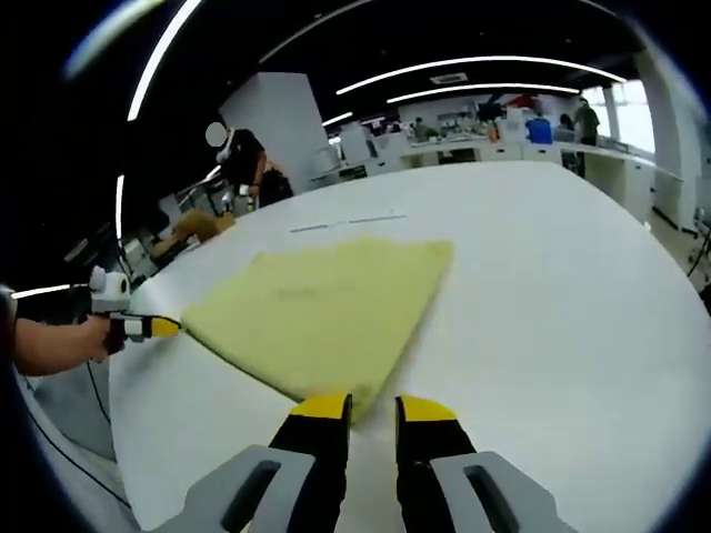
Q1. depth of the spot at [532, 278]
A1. I'd say 0.16 m.

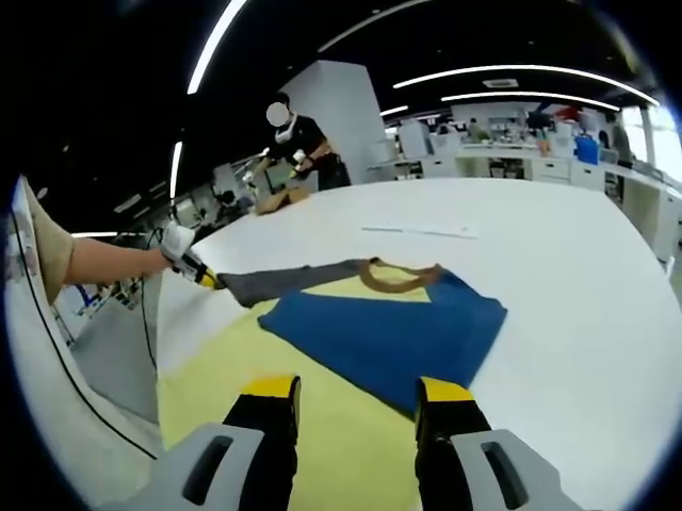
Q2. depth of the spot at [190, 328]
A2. I'd say 0.37 m.

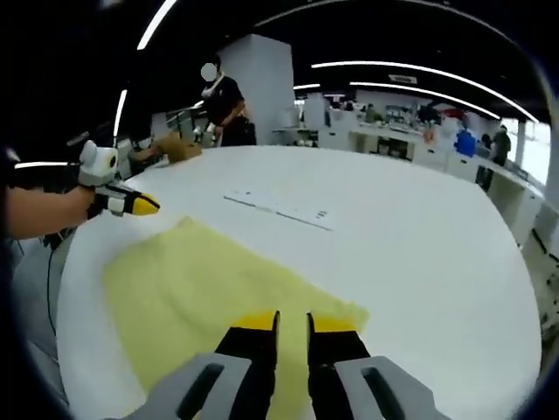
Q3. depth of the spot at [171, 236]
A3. I'd say 0.29 m.

